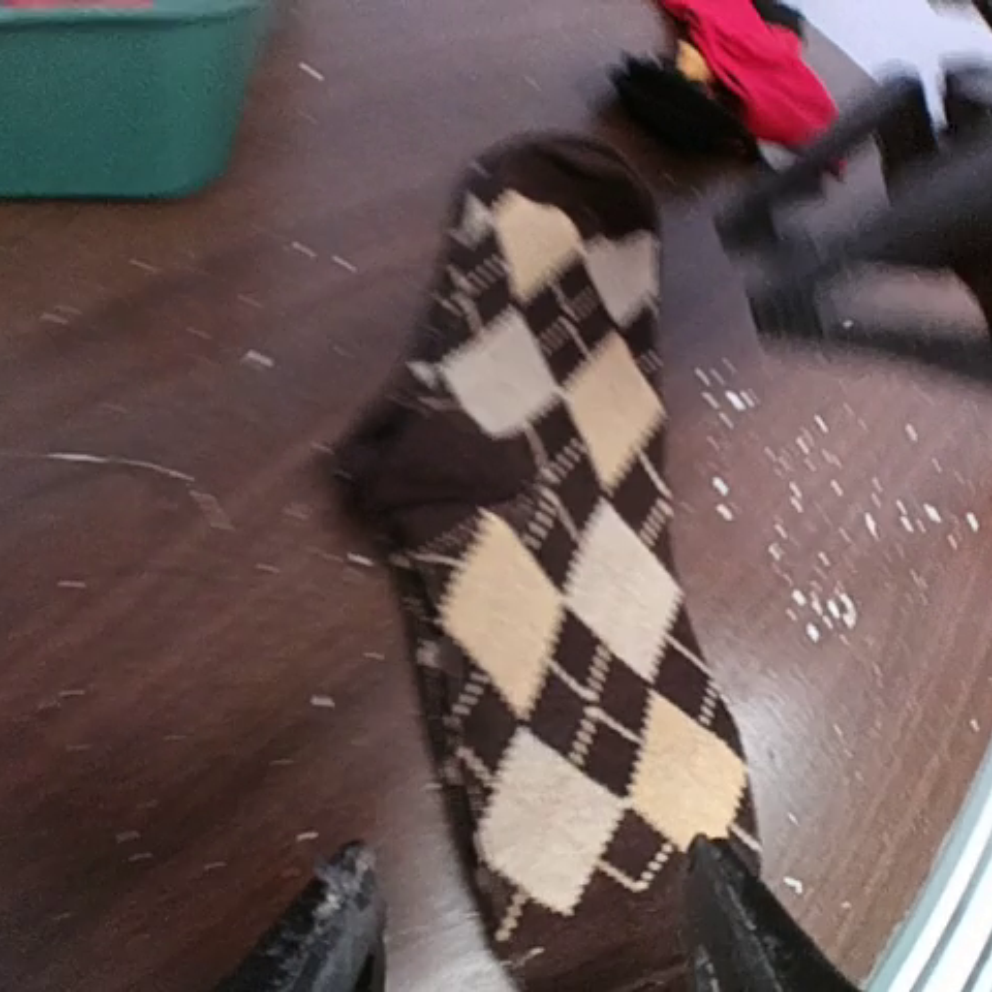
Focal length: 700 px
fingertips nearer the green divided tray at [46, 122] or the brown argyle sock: The brown argyle sock.
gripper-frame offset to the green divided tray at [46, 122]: 15.1 cm to the left, 13.1 cm up and 12.6 cm forward.
